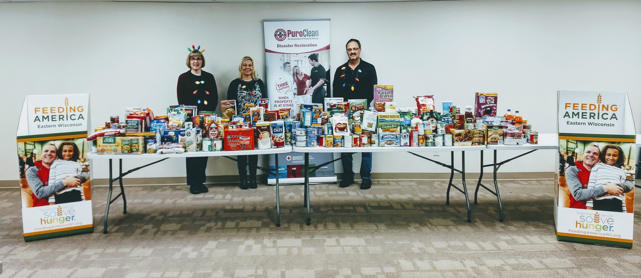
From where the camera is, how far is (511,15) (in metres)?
4.84

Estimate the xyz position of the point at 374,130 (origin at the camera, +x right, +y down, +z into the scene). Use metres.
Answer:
(0.48, -0.07, 3.20)

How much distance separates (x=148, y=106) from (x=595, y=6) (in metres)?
6.16

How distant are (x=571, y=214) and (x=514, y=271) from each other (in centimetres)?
87

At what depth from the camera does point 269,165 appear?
507 centimetres

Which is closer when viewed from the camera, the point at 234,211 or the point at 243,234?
the point at 243,234

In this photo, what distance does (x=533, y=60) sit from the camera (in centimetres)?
491

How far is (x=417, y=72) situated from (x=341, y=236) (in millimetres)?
2817

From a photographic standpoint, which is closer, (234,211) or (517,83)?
(234,211)

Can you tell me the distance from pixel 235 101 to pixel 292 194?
135 cm

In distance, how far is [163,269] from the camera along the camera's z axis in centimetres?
253

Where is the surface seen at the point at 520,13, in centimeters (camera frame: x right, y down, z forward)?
(269, -168, 483)

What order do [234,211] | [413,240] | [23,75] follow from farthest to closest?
[23,75], [234,211], [413,240]

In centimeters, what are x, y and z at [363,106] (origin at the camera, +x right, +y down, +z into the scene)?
(41, -32, 345)

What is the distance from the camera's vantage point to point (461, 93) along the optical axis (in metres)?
4.97

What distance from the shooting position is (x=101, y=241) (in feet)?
9.80

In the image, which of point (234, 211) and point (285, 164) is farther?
point (285, 164)

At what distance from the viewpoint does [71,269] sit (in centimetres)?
253

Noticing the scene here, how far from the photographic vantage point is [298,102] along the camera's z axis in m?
4.96

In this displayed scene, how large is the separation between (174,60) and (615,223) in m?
5.02

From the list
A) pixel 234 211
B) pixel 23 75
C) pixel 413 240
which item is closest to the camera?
pixel 413 240

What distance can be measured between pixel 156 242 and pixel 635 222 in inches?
169

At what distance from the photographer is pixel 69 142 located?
3.03m
